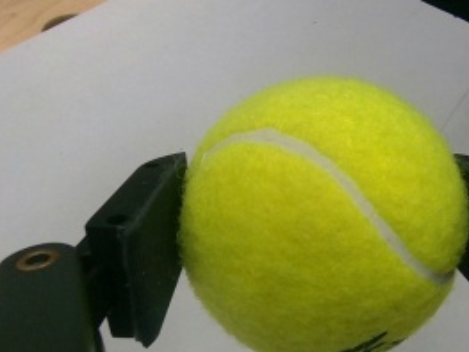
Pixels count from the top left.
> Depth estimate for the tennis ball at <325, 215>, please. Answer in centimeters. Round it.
It's 8 centimeters away.
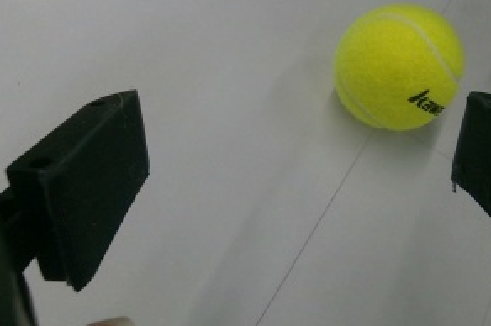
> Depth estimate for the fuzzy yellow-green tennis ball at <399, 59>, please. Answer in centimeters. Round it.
It's 17 centimeters away.
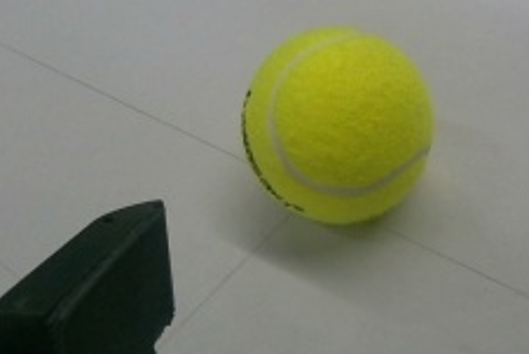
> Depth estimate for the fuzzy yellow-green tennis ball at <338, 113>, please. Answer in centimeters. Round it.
It's 15 centimeters away.
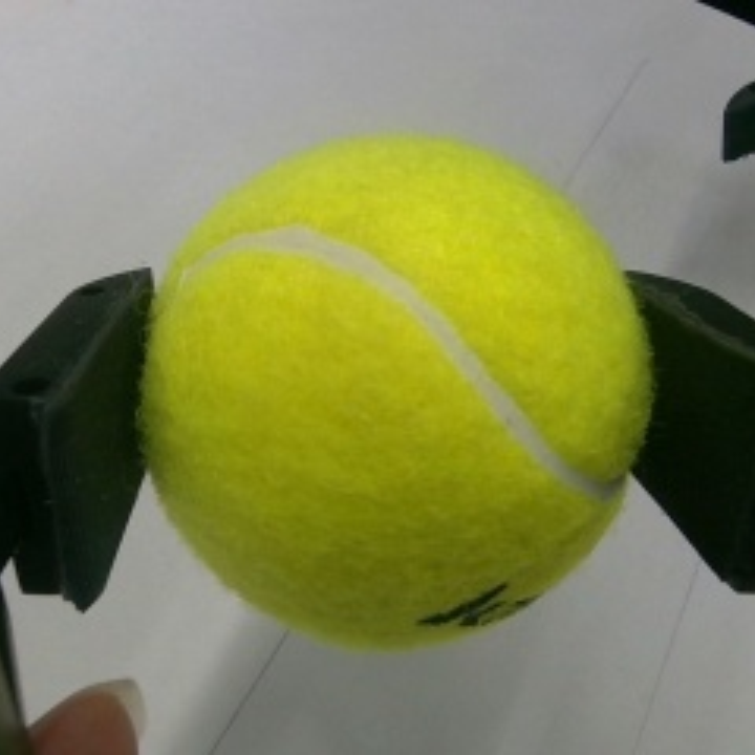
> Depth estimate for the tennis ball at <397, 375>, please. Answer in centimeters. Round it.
It's 8 centimeters away.
